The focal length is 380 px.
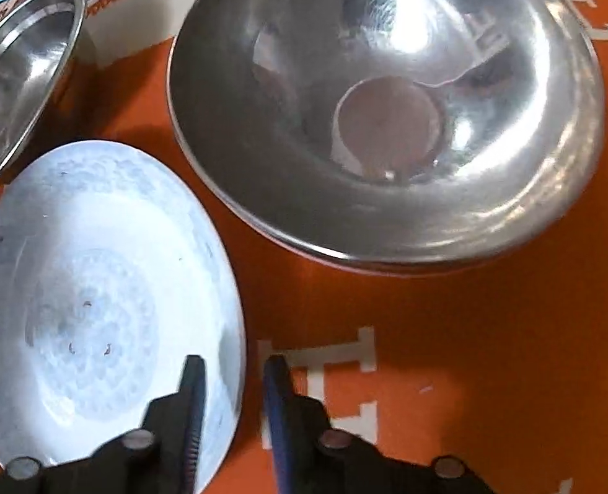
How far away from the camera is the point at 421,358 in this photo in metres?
0.129

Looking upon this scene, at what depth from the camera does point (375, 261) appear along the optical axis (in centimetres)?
7.2

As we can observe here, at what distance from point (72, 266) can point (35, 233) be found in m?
0.032

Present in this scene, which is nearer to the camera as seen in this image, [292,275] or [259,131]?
[259,131]

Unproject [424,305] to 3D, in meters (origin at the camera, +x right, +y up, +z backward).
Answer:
(0.045, -0.021, -0.132)

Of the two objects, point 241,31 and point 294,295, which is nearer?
point 241,31

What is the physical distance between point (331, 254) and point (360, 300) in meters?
0.068

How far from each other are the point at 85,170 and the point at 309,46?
0.113 metres

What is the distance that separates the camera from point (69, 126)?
0.540 feet

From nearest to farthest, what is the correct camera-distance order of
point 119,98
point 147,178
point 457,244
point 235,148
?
point 457,244, point 235,148, point 147,178, point 119,98

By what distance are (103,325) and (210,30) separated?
0.131 metres

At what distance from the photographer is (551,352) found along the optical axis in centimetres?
11.8

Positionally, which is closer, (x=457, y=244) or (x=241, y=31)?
(x=457, y=244)

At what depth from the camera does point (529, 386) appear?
0.118 meters

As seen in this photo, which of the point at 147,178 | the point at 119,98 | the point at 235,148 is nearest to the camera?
the point at 235,148

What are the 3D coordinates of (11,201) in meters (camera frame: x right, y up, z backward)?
(-0.149, 0.027, -0.152)

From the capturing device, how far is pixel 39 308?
6.38 inches

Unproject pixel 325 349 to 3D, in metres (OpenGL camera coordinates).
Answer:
(0.009, -0.038, -0.137)

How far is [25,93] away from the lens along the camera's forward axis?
7.82 inches

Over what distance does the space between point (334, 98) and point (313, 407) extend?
9.4 centimetres

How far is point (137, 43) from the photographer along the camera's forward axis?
188 millimetres

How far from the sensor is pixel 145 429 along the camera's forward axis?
0.248 ft

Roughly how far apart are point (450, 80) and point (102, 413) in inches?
7.61
